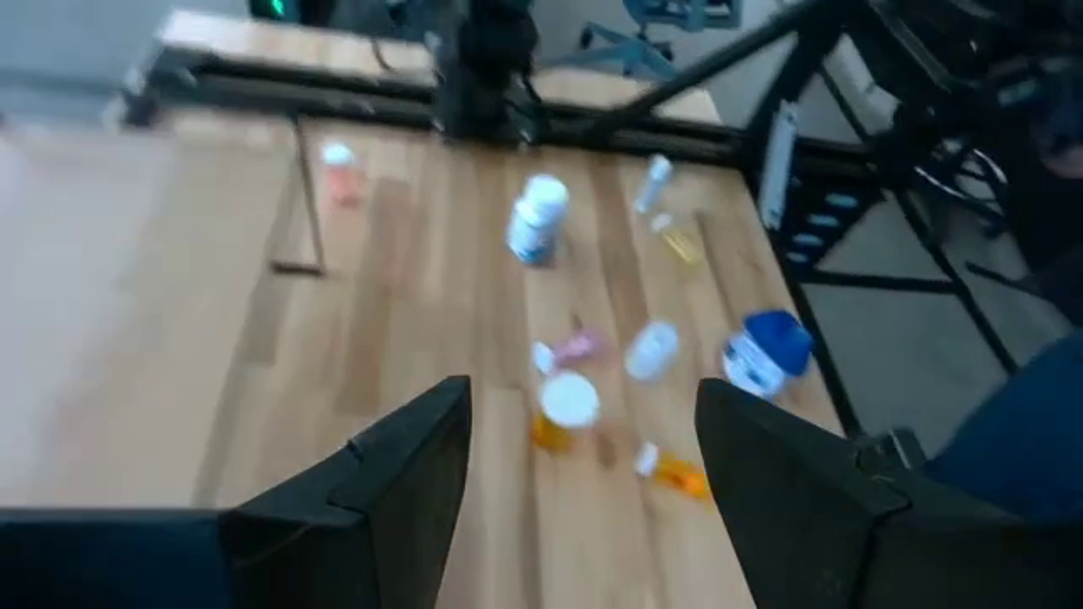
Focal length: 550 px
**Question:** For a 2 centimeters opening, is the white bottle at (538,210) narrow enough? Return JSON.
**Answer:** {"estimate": false}

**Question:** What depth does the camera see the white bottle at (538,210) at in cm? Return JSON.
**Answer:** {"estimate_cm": 54.0}

